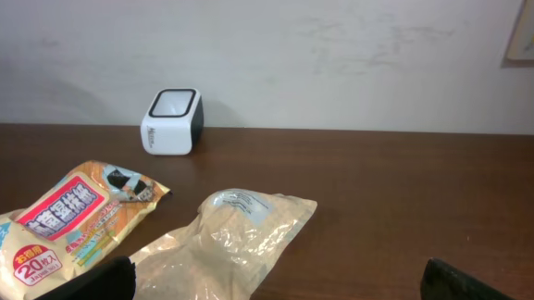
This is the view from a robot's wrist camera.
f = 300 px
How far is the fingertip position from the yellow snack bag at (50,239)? 31.1 cm.
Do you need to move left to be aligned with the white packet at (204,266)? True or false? True.
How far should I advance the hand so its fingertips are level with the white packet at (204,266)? 14.8 cm.
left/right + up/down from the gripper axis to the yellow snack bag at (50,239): Left by 23.0 cm, down by 12.4 cm.
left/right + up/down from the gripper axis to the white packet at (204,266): Left by 7.1 cm, down by 13.8 cm.
